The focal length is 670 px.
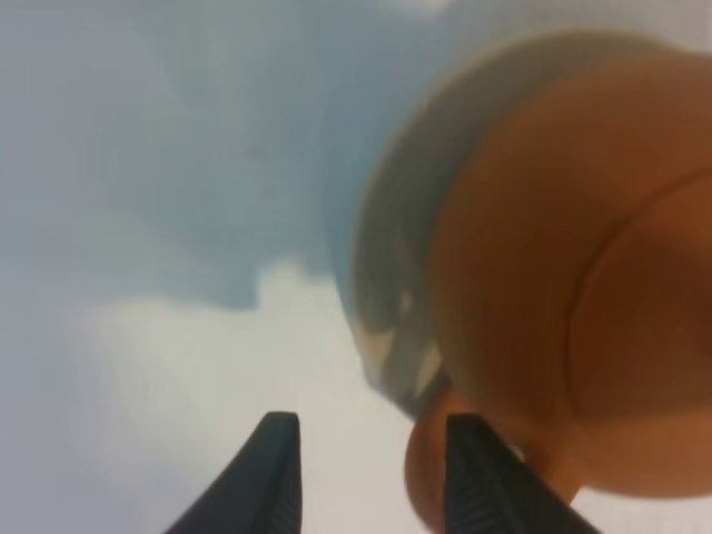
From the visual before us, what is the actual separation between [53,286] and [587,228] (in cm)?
12.0

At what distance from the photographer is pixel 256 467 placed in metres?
0.091

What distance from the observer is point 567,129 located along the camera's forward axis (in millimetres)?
125

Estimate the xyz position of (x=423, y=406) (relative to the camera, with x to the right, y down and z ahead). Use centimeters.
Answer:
(1.8, 3.8, 18.0)

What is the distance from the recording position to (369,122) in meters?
0.160

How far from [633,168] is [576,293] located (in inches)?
0.91

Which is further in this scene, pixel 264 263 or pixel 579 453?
pixel 264 263

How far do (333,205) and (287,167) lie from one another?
0.014 meters

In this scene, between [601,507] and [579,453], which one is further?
[601,507]

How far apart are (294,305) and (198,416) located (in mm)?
38

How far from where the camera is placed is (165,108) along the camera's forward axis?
15.3 cm

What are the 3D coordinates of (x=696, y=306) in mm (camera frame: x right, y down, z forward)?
(55, 7, 111)

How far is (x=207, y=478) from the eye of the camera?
17.9cm

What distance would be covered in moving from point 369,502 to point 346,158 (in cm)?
9.4

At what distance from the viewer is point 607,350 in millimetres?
117

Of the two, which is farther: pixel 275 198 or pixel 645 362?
pixel 275 198

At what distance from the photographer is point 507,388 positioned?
0.429ft

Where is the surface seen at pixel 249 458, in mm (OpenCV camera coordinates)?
(-14, 27, 94)

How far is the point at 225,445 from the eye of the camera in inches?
6.96

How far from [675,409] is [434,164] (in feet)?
0.253

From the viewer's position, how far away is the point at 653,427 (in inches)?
4.60
